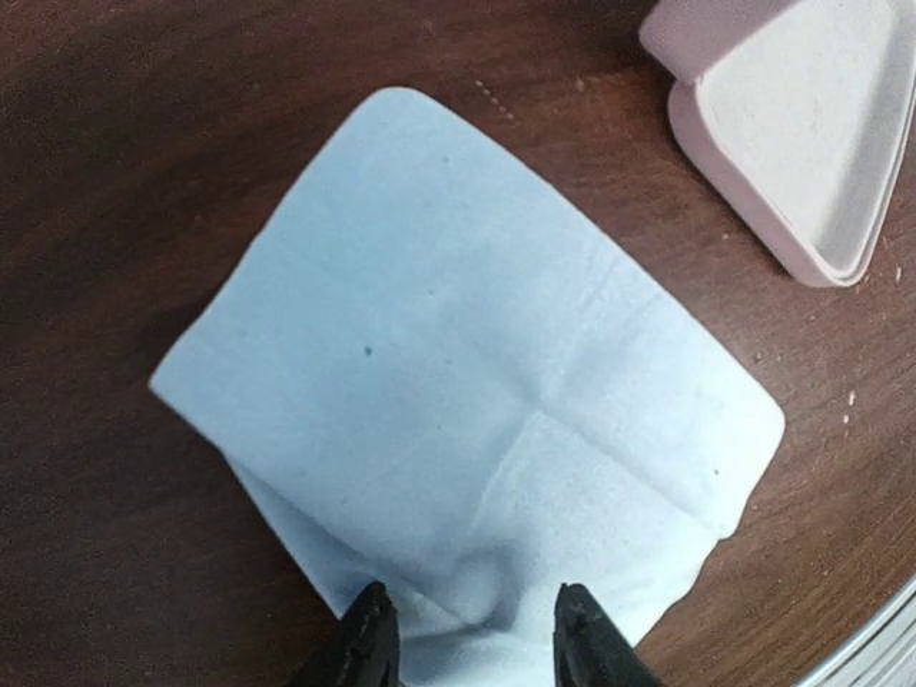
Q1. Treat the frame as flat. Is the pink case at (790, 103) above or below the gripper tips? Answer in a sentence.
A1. The pink case at (790, 103) appears above the gripper tips in the frame.

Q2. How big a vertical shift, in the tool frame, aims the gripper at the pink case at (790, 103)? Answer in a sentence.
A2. You need 11.0 centimetres up.

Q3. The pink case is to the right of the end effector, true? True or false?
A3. True

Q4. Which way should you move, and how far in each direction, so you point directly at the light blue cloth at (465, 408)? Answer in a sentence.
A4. The offset is 0.2 centimetres to the left and 3.8 centimetres up.

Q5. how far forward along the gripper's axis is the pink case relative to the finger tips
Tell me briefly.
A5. Approx. 6.0 centimetres.

